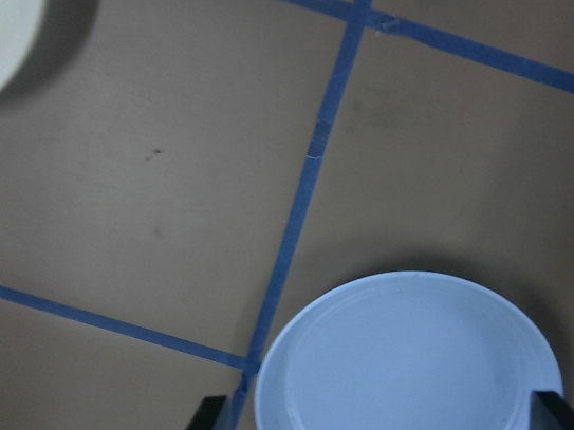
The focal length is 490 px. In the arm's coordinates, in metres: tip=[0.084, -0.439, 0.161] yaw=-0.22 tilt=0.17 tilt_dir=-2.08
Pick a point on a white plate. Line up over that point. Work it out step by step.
White plate: at (403, 377)
Going straight down, the gripper lands at: (371, 256)
Gap right in the picture ≈ 0.022 m
Gap up in the picture ≈ -0.089 m
Picture right, in the arm's axes = (cos(yaw), sin(yaw)) = (cos(-0.22), sin(-0.22)) = (0.976, -0.218)
Picture up, in the arm's axes = (-sin(yaw), cos(yaw)) = (0.218, 0.976)
Move = gap right · picture right + gap up · picture up = 0.022 · (0.976, -0.218) + (-0.089) · (0.218, 0.976) = (0.002, -0.092) m
New position = tip + move = (0.084, -0.439) + (0.002, -0.092) = (0.086, -0.531) m
Length of the move = √(0.002² + (-0.092)²) = 0.092 m
Lined up to begin with (within 0.02 m)? 0.092 ≥ 0.02, so no
